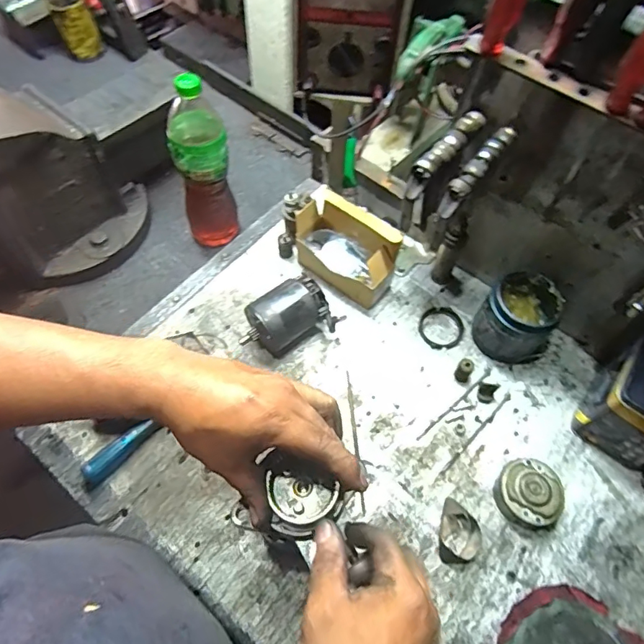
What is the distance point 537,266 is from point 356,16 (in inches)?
15.05

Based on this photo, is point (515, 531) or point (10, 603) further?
point (515, 531)

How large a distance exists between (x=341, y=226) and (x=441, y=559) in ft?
1.48

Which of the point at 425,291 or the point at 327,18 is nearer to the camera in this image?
the point at 327,18

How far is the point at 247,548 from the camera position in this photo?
553 mm

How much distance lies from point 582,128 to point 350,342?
37.9 cm

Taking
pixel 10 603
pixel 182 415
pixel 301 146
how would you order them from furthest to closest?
pixel 301 146
pixel 182 415
pixel 10 603

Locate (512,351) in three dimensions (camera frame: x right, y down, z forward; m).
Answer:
(0.259, 0.040, 0.652)

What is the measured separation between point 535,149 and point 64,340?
0.49 meters

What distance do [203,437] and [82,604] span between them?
11.7 cm

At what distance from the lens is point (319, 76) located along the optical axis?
1.808 feet

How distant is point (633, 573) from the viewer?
0.55m

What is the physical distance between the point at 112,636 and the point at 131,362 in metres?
0.17

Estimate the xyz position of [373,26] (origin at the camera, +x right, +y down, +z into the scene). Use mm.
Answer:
(56, -319, 509)

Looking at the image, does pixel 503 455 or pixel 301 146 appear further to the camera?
pixel 301 146

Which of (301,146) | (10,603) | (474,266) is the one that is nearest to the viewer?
(10,603)

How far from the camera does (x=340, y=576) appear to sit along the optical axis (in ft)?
1.08

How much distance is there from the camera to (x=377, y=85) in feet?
1.83

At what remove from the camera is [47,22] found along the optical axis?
950mm

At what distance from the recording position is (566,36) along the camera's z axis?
0.41 metres

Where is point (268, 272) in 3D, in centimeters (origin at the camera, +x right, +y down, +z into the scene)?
(-8.1, -7.7, 73.6)

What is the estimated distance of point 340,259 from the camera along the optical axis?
0.69 meters

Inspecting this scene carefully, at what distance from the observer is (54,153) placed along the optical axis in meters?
0.61
